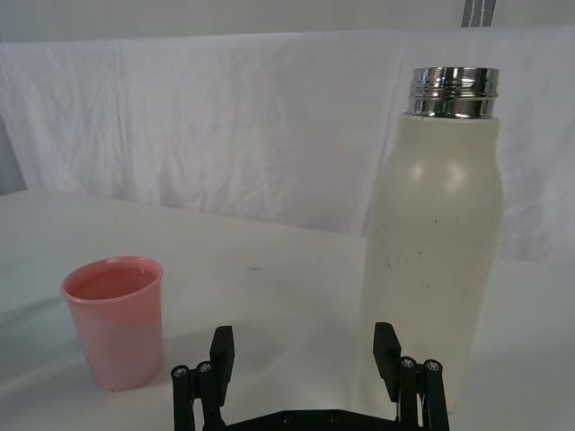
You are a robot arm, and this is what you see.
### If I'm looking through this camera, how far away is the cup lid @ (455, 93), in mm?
164 millimetres.

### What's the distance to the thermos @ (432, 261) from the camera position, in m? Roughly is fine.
0.17 metres.

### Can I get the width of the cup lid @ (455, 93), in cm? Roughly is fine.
2 centimetres.

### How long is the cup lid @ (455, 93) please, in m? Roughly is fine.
0.04 metres.

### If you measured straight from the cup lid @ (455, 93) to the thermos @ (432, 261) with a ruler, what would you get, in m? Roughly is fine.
0.08 metres.

